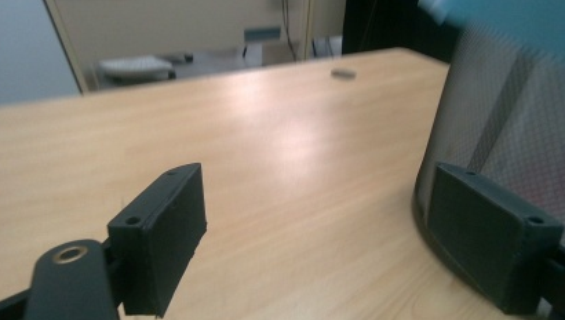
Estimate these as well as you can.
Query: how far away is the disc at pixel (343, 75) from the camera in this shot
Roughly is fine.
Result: 23 inches.
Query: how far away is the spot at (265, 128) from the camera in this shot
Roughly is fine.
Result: 16 inches.
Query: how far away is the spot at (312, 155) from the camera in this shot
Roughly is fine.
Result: 14 inches.
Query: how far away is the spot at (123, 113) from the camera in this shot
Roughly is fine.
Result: 17 inches.
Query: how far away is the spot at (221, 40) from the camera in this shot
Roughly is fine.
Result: 62 inches.
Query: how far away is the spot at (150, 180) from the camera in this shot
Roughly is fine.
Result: 12 inches.
